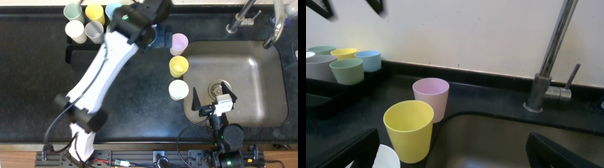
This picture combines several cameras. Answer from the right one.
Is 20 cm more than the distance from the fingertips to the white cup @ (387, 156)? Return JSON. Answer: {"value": true}
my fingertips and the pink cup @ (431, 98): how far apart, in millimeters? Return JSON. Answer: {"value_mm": 202}
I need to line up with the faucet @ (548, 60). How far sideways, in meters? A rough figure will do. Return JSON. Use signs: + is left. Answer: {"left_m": -0.20}
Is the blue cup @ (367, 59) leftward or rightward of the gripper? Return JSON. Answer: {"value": "left"}
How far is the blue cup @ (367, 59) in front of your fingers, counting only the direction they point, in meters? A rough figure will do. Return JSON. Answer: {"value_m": 0.36}
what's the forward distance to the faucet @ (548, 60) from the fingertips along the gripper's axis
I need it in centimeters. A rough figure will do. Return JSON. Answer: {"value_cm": 25}
